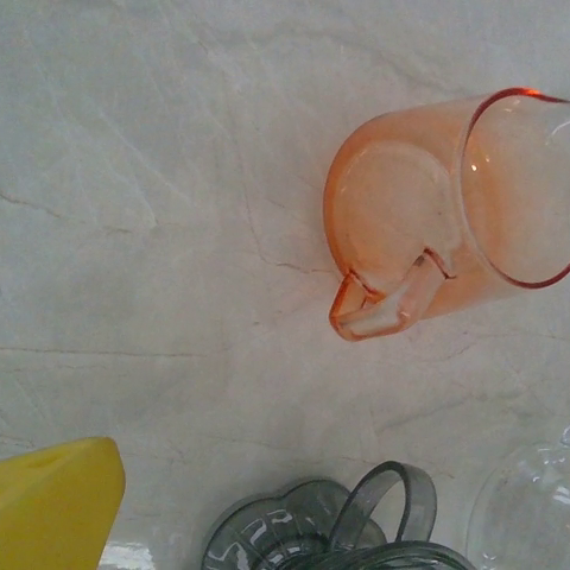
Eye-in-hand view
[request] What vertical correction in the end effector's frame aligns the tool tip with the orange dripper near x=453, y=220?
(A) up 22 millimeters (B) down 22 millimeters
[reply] (A) up 22 millimeters
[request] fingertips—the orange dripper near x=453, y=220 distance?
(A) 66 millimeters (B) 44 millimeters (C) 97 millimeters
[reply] (C) 97 millimeters
